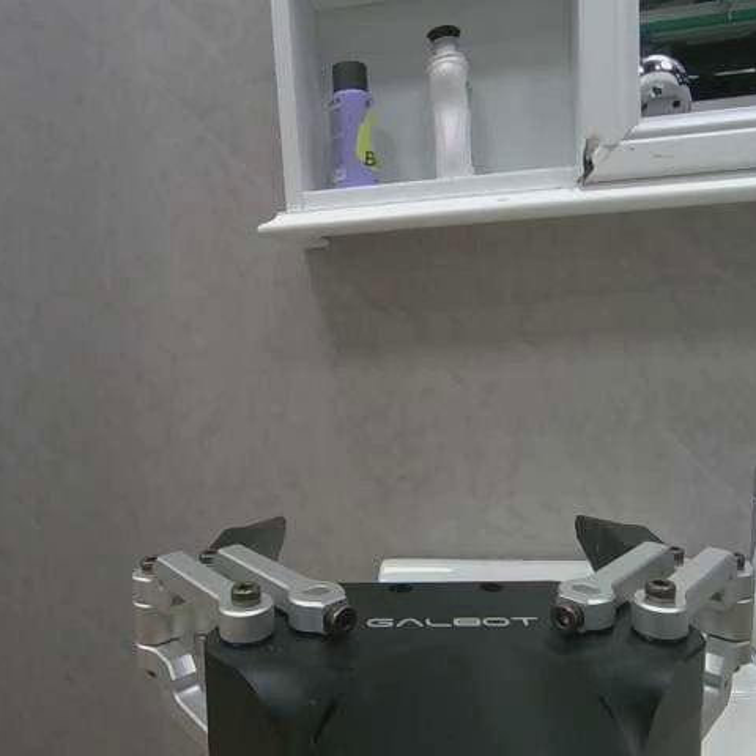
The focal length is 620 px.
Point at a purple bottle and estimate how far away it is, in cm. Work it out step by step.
Pixel: (353, 101)
Opposite edges: (350, 61), (355, 184)
Size in pixels = sqrt((355 - 350)^2 + (184 - 61)^2) = 123 px
Real size ≈ 11.7 cm
Distance from the camera = focal length * real size / size in pixels = 620 * 11.7 / 123 = 59.0 cm
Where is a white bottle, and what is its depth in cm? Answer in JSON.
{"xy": [448, 70], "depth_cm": 58.8}
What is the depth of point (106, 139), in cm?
72.7
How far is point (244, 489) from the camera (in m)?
0.752
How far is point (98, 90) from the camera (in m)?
0.721
